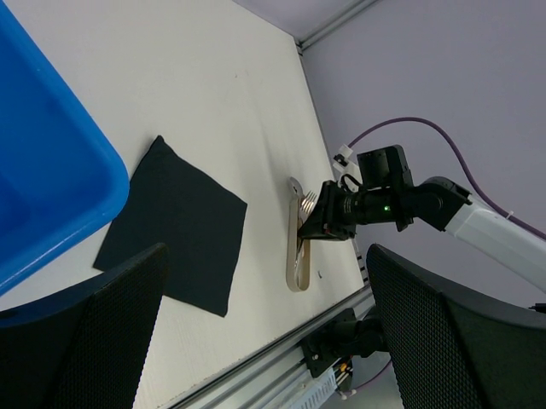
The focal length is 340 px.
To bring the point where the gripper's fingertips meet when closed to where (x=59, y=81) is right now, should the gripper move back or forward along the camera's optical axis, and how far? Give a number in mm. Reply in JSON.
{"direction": "forward", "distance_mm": 118}

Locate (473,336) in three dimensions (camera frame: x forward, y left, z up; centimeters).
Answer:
(7.0, -4.2, -2.8)

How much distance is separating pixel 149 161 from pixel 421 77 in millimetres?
700

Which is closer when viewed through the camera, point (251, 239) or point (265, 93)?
point (251, 239)

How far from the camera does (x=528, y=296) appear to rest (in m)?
0.729

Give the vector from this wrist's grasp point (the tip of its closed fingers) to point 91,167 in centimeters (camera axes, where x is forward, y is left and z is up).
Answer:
(13.6, 15.3, 5.2)

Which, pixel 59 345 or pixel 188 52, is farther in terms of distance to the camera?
pixel 188 52

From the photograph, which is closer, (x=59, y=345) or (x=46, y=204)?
(x=59, y=345)

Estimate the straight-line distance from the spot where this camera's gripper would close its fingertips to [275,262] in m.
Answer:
0.464

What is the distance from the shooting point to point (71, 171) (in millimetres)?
295

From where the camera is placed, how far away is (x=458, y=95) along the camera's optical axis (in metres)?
0.779

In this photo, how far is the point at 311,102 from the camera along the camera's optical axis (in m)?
0.908

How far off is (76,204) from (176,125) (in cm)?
24.9

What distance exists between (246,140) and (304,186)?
0.615 feet

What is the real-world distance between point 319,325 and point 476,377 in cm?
61.5

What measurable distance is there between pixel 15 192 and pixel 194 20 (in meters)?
0.456

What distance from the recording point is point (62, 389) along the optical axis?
0.073 metres

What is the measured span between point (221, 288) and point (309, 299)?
224 millimetres

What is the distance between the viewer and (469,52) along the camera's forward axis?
75.8 centimetres

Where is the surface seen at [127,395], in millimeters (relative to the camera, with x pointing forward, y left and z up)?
(104, 46, -60)

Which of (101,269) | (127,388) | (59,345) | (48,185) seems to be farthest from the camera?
(101,269)

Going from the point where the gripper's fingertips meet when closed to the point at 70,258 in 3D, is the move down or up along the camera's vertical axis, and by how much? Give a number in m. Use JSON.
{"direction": "down", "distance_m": 0.037}

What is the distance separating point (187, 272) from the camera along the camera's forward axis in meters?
0.456

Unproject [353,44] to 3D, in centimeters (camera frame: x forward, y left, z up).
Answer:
(92.3, -22.1, 44.9)

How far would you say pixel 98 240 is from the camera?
0.379m

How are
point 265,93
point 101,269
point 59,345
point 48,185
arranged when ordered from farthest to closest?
point 265,93 → point 101,269 → point 48,185 → point 59,345

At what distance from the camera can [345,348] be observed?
623 mm
